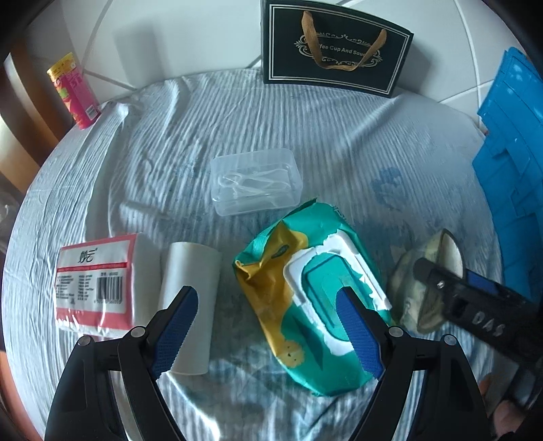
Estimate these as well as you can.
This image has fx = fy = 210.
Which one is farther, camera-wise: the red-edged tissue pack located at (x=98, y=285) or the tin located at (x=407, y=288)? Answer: The tin
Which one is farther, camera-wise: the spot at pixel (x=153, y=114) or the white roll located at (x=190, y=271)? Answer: The spot at pixel (x=153, y=114)
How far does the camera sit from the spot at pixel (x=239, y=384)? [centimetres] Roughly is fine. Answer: 14 centimetres
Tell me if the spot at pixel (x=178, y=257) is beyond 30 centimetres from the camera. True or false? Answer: False
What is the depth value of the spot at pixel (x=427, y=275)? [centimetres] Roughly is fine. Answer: 12 centimetres
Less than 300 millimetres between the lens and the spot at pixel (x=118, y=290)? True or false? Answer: True
